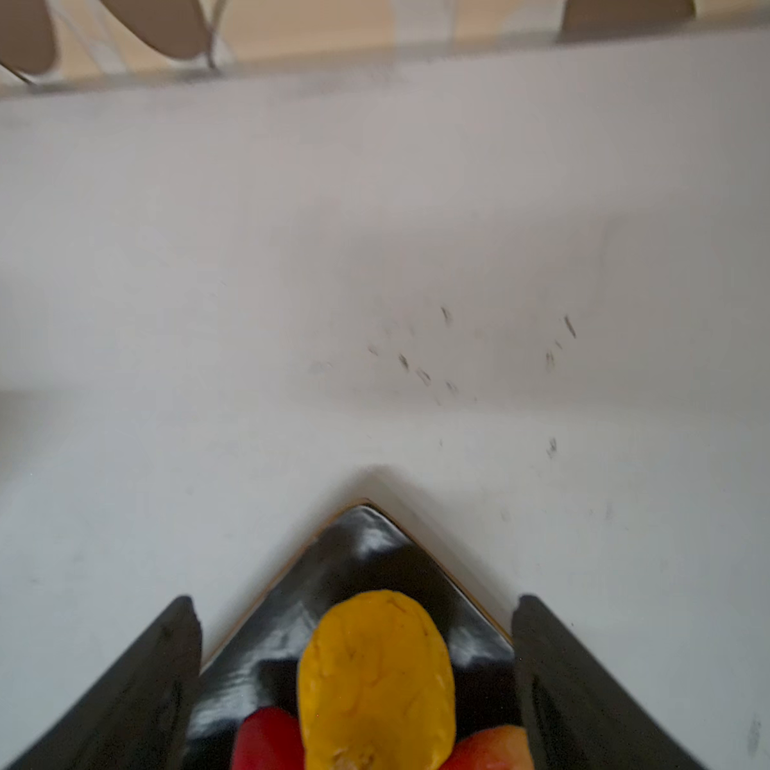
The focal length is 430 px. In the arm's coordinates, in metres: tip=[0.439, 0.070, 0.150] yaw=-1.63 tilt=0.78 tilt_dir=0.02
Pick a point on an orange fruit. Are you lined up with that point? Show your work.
Orange fruit: pixel (374, 673)
Spot straight below the gripper: (367, 567)
Offset right in the image ≈ 0.004 m
Offset up in the image ≈ -0.029 m
Image right, in the arm's axes = (cos(yaw), sin(yaw)) = (cos(-1.63), sin(-1.63)) = (-0.059, -0.998)
Image up, in the arm's axes = (-sin(yaw), cos(yaw)) = (0.998, -0.059)
Move = offset right × image right + offset up × image up = 0.004 × (-0.059, -0.998) + (-0.029) × (0.998, -0.059) = (-0.029, -0.002) m
Goal = tip + move = (0.439, 0.070) + (-0.029, -0.002) = (0.410, 0.068) m
Distance to move = √((-0.029)² + (-0.002)²) = 0.029 m
Lined up (within 0.02 m)? 0.029 ≥ 0.02, so no
